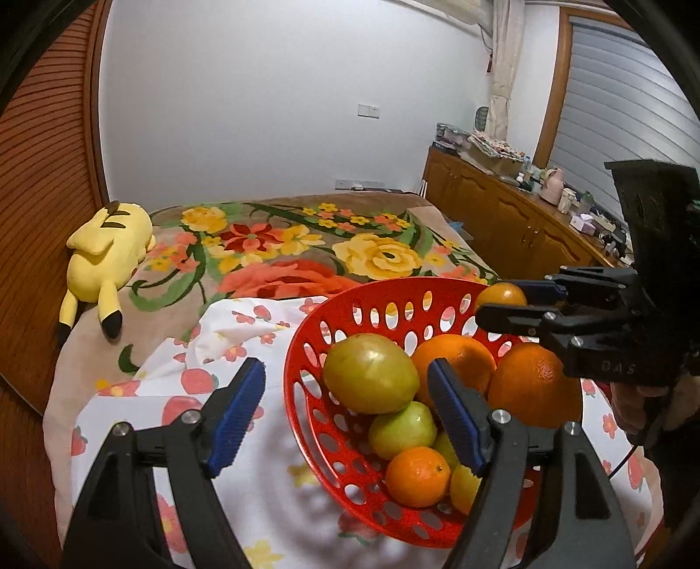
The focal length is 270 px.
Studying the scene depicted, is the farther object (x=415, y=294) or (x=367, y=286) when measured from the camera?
(x=415, y=294)

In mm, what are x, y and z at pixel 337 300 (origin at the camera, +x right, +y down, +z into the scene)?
(-8, 7, 212)

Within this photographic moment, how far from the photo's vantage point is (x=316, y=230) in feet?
3.359

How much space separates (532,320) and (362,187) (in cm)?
210.4

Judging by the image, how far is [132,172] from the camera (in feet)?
4.258

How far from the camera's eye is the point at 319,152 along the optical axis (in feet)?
5.762

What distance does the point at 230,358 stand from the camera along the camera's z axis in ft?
1.544

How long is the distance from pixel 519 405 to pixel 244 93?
1929 mm

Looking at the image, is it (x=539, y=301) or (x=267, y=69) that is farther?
(x=267, y=69)

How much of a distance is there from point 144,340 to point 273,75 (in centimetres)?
168.7

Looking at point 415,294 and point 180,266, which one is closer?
point 415,294

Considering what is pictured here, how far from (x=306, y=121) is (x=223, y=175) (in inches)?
26.93

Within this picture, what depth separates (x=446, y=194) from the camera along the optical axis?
1.878m

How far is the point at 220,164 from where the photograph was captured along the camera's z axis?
1.559m

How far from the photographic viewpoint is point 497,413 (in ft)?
0.224

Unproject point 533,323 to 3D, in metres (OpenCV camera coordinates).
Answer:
(0.105, 0.018, 0.125)

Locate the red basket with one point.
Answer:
[306, 437]

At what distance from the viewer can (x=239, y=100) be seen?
4.290 ft
